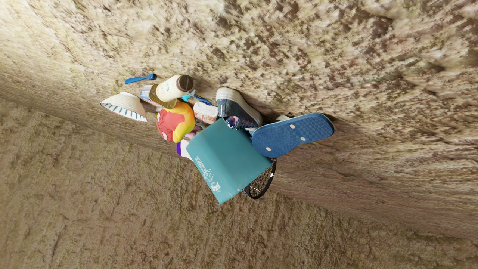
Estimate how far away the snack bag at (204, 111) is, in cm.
110.2
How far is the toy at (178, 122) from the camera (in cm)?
118.4
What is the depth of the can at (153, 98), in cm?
105.0
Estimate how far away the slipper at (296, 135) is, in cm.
94.3
